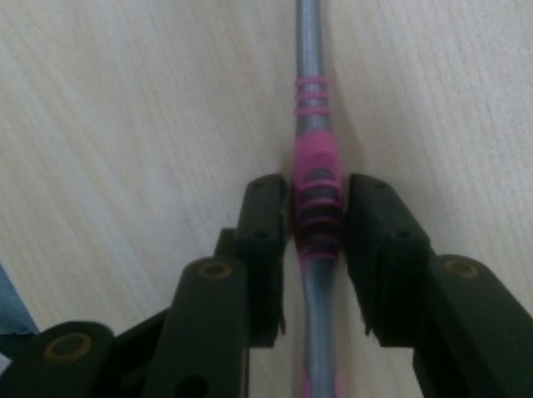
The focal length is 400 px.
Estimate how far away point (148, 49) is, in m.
0.11
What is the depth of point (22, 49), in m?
0.11
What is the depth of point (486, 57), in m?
0.10
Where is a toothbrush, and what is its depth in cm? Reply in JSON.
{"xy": [315, 182], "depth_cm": 8.7}
